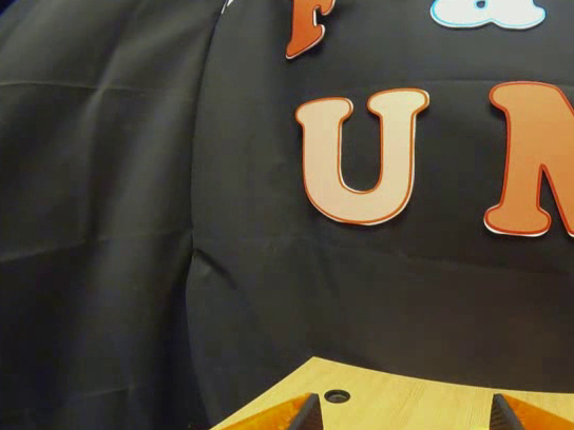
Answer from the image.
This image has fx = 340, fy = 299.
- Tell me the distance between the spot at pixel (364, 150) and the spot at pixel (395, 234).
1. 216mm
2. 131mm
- 1
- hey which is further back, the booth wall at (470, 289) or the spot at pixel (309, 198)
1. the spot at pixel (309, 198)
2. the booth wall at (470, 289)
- 1
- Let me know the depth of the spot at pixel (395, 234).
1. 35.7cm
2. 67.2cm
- 2
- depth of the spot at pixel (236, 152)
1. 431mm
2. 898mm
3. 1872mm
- 2
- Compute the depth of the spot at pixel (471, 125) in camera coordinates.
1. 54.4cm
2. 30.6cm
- 1
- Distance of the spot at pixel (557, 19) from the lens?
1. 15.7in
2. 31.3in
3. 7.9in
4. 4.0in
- 1
